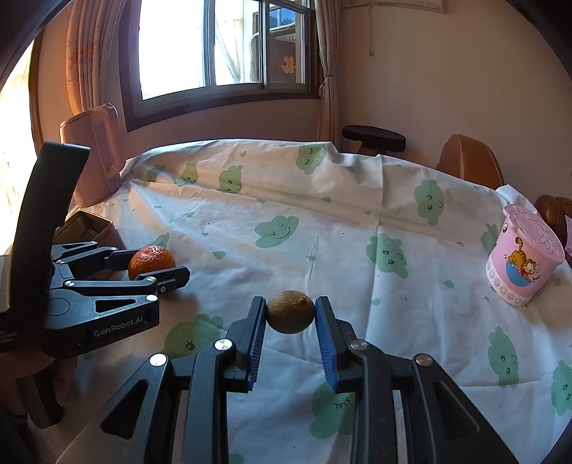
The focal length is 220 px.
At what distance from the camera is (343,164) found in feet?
0.915

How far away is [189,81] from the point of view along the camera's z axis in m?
1.001

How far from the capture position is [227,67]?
1.143 metres

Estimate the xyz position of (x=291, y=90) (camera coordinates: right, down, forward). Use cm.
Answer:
(3.2, -142.2, 163.2)

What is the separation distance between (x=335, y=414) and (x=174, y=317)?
140 millimetres

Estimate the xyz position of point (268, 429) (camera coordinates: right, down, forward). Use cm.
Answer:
(-1.2, 10.8, 9.5)

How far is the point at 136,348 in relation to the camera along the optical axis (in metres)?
0.129

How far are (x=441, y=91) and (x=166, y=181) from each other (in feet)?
7.714

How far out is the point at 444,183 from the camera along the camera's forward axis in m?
0.237

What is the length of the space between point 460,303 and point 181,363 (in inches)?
8.79

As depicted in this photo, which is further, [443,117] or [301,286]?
[443,117]

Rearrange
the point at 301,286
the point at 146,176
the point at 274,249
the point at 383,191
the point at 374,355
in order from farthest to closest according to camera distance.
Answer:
the point at 146,176
the point at 383,191
the point at 274,249
the point at 301,286
the point at 374,355

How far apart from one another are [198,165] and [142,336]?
11.43 inches

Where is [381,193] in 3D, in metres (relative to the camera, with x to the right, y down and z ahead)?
(0.117, -0.065, 0.253)

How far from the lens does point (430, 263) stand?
0.198m

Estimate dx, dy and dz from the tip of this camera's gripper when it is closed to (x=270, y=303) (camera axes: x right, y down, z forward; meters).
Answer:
(-0.011, -0.006, -0.015)

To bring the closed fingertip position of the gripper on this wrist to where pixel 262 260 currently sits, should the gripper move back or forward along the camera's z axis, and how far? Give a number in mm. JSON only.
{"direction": "forward", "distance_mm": 77}

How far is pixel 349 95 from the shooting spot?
1902 mm

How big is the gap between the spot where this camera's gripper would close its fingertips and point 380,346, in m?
0.072

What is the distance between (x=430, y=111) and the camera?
1.493 metres

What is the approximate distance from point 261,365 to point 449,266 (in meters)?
0.213

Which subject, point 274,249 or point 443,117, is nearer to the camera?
point 274,249

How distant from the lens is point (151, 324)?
0.105 meters

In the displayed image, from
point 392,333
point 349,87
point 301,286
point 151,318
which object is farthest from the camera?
point 349,87

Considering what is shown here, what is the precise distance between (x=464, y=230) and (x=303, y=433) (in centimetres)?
28.7

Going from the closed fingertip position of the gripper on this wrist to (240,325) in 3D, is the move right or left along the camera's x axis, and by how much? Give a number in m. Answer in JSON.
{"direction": "left", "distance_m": 0.023}

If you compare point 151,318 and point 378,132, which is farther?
point 378,132
